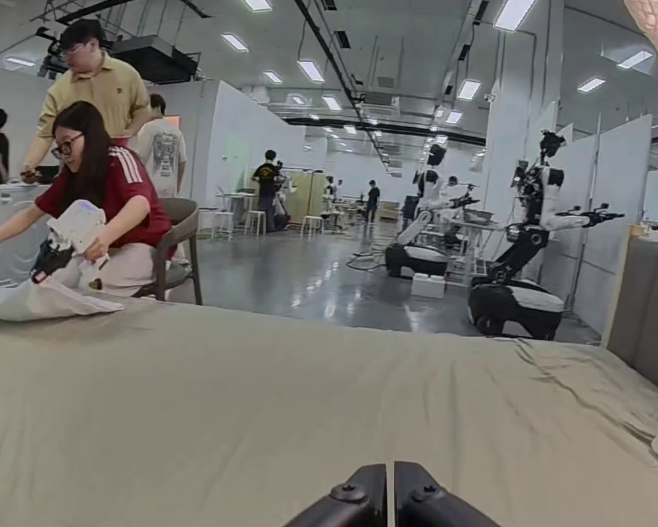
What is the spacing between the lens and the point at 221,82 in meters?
6.464

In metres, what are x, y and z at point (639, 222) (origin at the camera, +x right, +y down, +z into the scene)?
(2.068, -0.346, 1.933)

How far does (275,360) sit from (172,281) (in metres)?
1.015

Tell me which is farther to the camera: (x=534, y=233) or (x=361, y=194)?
(x=361, y=194)

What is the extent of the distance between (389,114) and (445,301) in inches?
206.43

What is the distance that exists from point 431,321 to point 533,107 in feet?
15.109

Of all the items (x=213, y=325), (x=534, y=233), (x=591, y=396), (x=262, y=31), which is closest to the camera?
(x=591, y=396)

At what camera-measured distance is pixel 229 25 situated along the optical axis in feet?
21.172

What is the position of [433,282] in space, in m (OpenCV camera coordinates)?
(0.969, 0.168, 3.390)

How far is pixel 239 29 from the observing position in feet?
21.477

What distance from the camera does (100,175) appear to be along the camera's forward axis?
4.500 ft

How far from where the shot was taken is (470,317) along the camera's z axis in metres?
2.757

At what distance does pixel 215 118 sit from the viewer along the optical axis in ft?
20.969

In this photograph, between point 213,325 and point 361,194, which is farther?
point 361,194

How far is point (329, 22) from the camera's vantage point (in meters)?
6.525

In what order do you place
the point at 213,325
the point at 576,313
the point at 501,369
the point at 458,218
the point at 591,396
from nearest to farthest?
1. the point at 591,396
2. the point at 501,369
3. the point at 213,325
4. the point at 576,313
5. the point at 458,218

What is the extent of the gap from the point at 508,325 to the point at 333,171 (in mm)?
5501

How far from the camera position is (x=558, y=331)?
8.328ft

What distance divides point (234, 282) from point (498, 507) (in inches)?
135.54

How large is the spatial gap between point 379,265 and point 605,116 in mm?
5624

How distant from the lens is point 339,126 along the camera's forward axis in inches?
290.88

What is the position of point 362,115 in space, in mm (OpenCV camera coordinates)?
(601, -3012, 7275)

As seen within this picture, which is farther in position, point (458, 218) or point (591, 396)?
point (458, 218)
